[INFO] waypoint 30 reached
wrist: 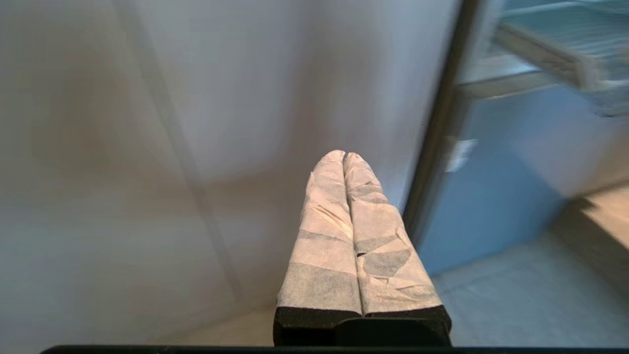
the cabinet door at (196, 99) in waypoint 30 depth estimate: 489 mm
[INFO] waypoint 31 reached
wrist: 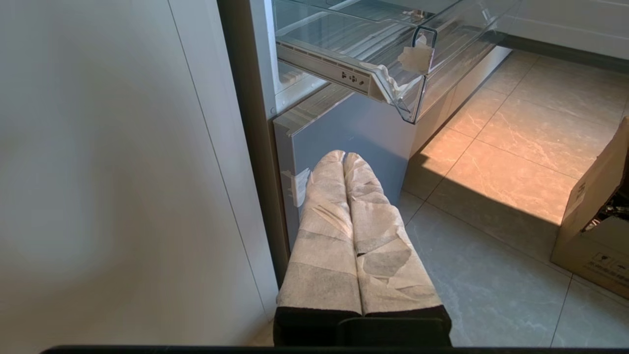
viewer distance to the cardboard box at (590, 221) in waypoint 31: 1001 mm
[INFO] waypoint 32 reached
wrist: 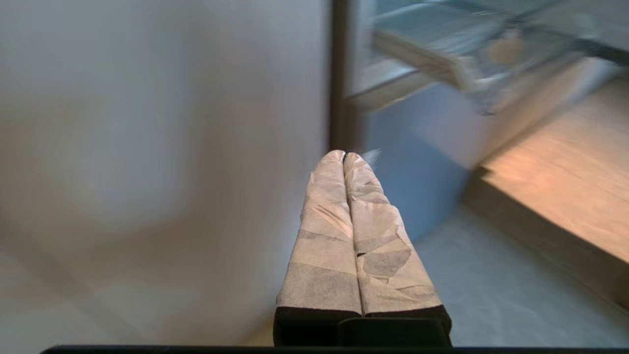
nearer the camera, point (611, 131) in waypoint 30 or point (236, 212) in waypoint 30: Point (236, 212) in waypoint 30
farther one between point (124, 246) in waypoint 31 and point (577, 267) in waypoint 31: Point (577, 267) in waypoint 31
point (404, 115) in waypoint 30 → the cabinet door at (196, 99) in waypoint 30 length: 414 mm
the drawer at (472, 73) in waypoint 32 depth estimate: 487 mm
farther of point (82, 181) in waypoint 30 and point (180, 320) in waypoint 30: Point (180, 320) in waypoint 30
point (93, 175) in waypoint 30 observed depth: 512 mm
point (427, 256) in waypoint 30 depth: 1001 mm
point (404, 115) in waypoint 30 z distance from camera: 670 mm
